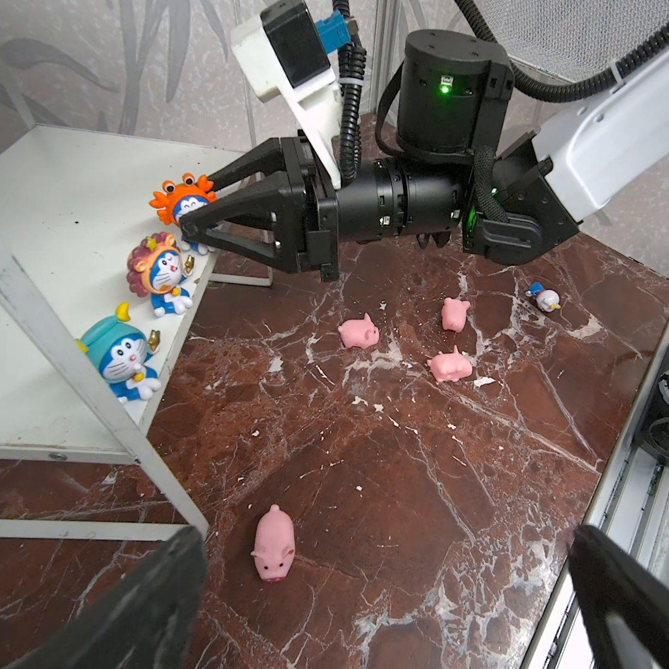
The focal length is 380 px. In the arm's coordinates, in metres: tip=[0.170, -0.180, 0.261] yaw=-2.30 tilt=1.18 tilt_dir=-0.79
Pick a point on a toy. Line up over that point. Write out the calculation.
Toy: pixel (274, 544)
Where the gripper would land: (341, 640)
Gap right in the image ≈ -0.058 m
Gap up in the image ≈ 0.054 m
Image right, in the arm's axes = (cos(yaw), sin(yaw)) = (cos(-2.30), sin(-2.30)) = (-0.666, -0.746)
Image up, in the arm's axes = (-sin(yaw), cos(yaw)) = (0.746, -0.666)
Move = gap right × image right + gap up × image up = -0.058 × (-0.666, -0.746) + 0.054 × (0.746, -0.666) = (0.079, 0.007) m
Goal = tip + move = (0.170, -0.180) + (0.079, 0.007) = (0.249, -0.173) m
Distance to move = √(0.079² + 0.007²) = 0.079 m
Already lined up (within 0.02 m)? 0.079 ≥ 0.02, so no
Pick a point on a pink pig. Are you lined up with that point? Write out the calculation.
Pink pig: pixel (359, 333)
Where the gripper would land: (341, 640)
Gap right in the image ≈ 0.002 m
Gap up in the image ≈ 0.267 m
Image right, in the arm's axes = (cos(yaw), sin(yaw)) = (cos(-2.30), sin(-2.30)) = (-0.666, -0.746)
Image up, in the arm's axes = (-sin(yaw), cos(yaw)) = (0.746, -0.666)
Move = gap right × image right + gap up × image up = 0.002 × (-0.666, -0.746) + 0.267 × (0.746, -0.666) = (0.198, -0.179) m
Goal = tip + move = (0.170, -0.180) + (0.198, -0.179) = (0.368, -0.359) m
Distance to move = √(0.198² + (-0.179)²) = 0.267 m
Lined up (within 0.02 m)? 0.267 ≥ 0.02, so no
